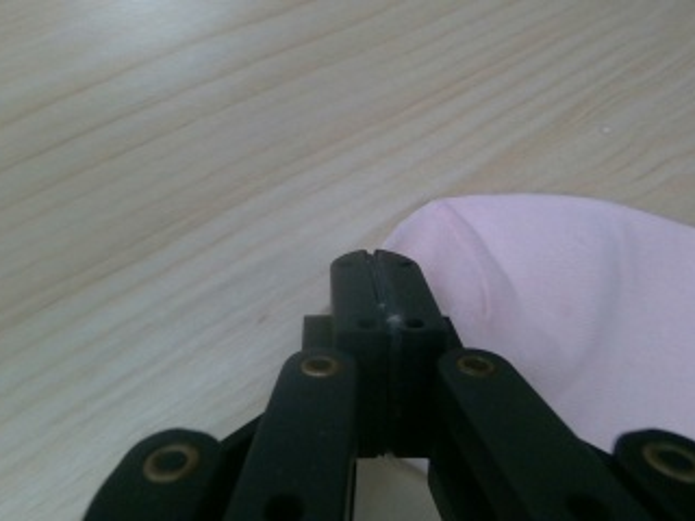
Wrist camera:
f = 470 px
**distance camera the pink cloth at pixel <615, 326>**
Somewhere near 127 mm.

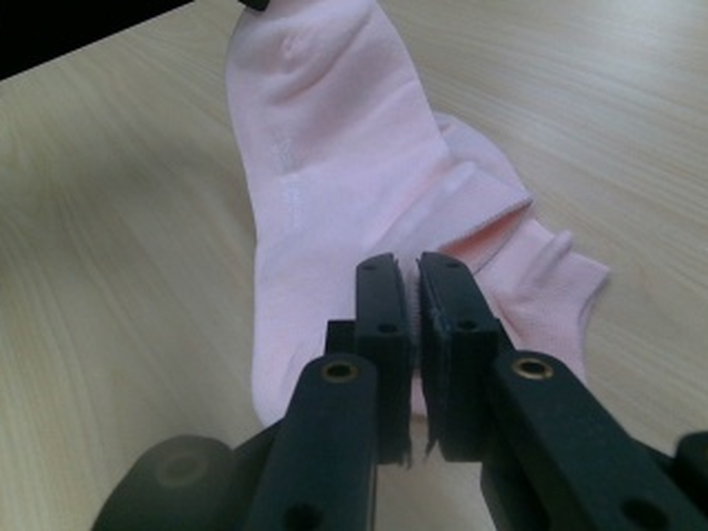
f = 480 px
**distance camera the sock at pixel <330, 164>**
Somewhere near 194 mm.

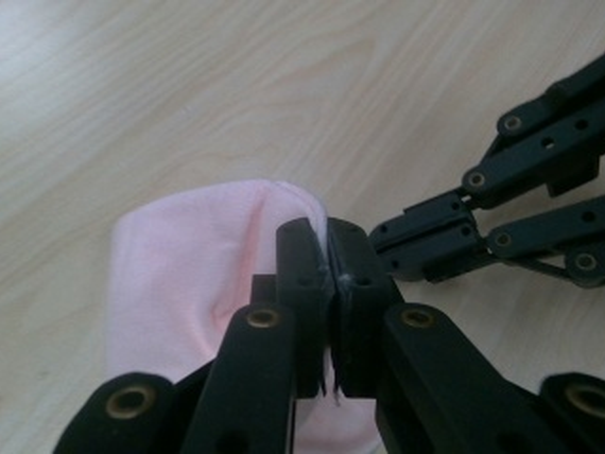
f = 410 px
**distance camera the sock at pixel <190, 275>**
Somewhere near 155 mm.

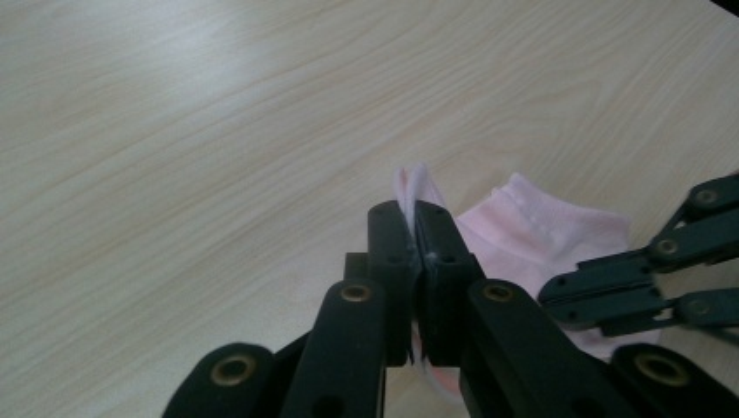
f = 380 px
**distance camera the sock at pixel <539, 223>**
Somewhere near 193 mm.

